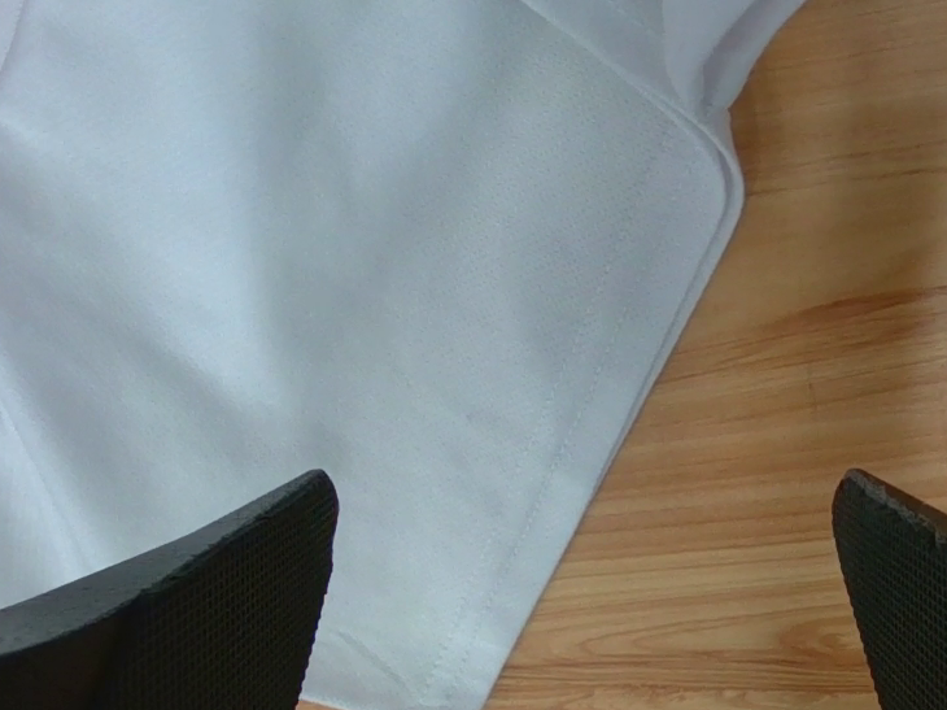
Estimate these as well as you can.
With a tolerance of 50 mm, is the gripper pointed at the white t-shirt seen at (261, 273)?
Nope.
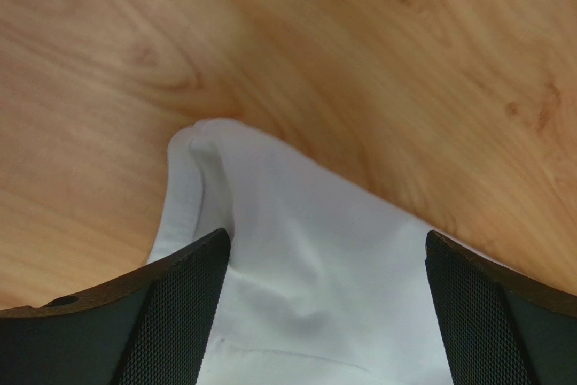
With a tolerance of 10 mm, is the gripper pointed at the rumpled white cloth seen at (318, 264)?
Nope.
